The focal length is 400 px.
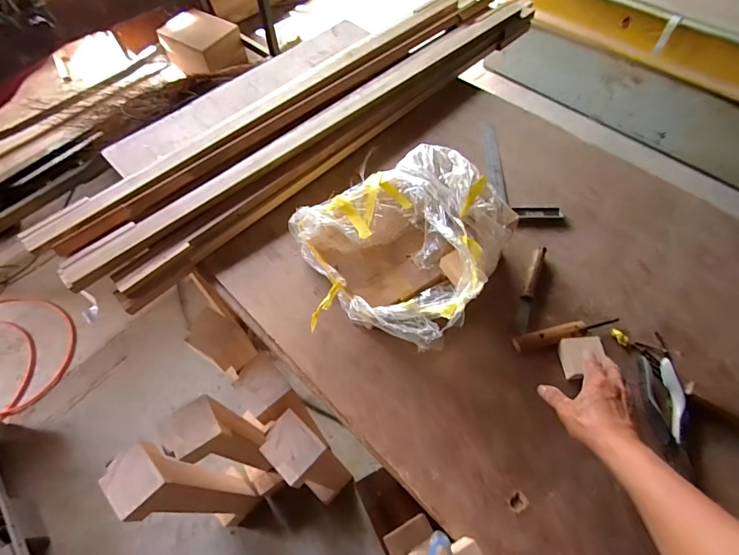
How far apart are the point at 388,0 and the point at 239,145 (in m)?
1.645

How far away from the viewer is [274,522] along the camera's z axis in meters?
1.168

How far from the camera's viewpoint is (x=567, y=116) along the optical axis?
168.1cm

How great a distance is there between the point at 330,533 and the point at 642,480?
95.6 cm

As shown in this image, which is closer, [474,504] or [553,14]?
[474,504]

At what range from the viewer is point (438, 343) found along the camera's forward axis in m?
0.675

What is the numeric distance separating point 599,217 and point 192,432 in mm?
855

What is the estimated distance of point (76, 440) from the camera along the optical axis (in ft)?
4.359

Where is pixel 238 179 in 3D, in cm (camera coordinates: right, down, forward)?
(-26.8, -19.9, 81.8)

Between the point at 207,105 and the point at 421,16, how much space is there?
0.623 m

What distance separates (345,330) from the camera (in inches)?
27.71

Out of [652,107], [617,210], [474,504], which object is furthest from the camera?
[652,107]

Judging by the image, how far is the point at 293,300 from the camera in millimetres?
739

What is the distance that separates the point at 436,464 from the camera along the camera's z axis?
0.591m

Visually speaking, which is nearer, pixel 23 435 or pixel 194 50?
pixel 23 435

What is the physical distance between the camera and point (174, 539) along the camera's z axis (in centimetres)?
116.8

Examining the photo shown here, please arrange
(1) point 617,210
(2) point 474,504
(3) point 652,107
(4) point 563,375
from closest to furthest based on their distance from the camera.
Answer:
(2) point 474,504 → (4) point 563,375 → (1) point 617,210 → (3) point 652,107

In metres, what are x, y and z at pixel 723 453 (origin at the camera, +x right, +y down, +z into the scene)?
(0.497, 0.247, 0.563)

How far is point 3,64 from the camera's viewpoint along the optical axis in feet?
4.283

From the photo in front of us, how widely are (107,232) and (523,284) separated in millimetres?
774

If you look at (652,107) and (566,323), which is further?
(652,107)

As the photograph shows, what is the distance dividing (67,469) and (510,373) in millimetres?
1439

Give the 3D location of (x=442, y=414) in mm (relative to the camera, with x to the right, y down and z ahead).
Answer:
(114, 213, 625)
